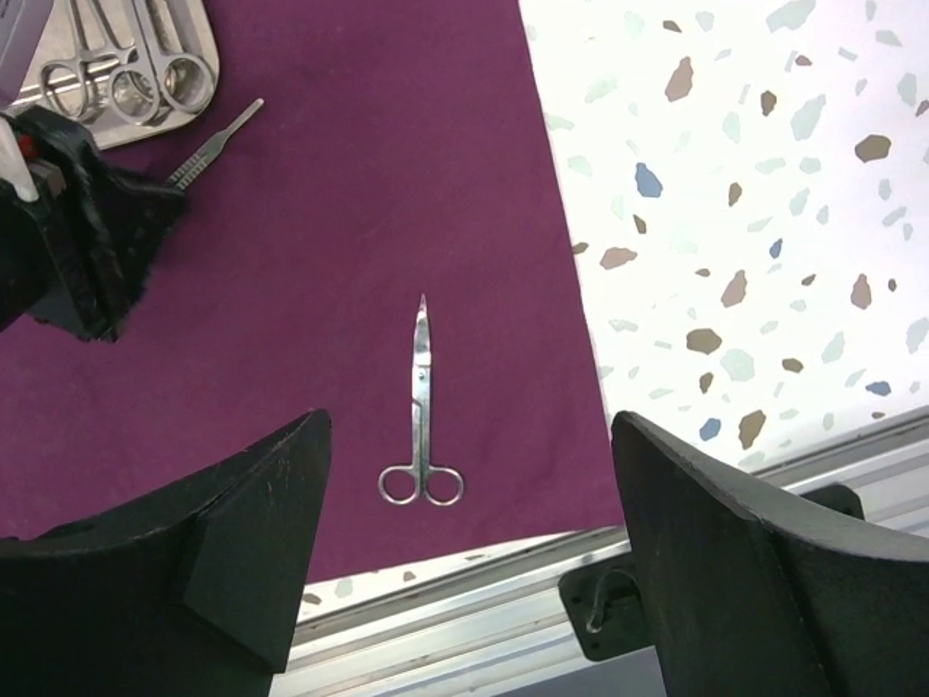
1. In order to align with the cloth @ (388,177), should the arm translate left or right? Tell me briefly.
Easy: left.
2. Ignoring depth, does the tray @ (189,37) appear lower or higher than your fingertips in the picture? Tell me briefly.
In the picture, the tray @ (189,37) appears higher than the fingertips.
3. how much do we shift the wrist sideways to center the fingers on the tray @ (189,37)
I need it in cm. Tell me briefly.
14.7 centimeters to the left or so.
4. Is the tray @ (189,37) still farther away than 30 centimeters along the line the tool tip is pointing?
no
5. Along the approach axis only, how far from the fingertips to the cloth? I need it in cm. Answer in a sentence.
That'd be 19.3 centimeters.
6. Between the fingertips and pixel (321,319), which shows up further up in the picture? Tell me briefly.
Pixel (321,319) is further up in the picture.
